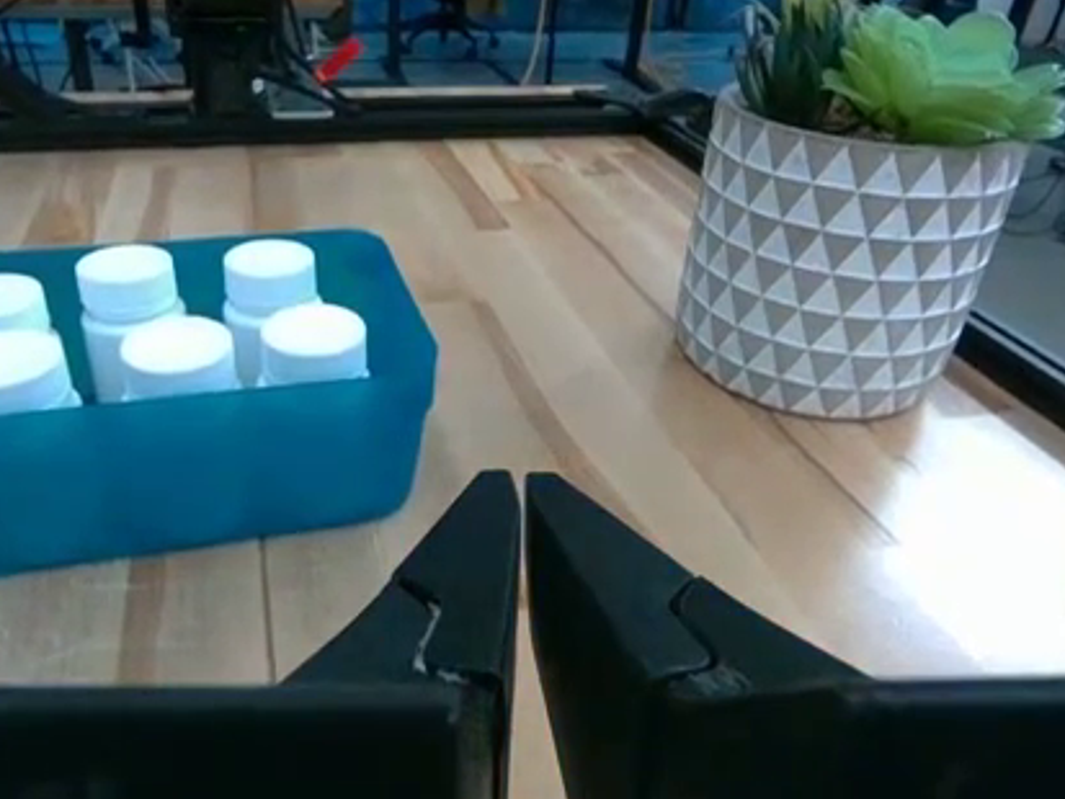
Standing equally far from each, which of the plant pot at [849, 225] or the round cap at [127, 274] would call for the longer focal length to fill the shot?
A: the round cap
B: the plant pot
A
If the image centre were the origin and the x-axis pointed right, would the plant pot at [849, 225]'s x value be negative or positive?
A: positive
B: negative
A
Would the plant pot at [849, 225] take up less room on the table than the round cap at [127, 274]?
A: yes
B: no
B
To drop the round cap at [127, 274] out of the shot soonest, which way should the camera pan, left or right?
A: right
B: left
A
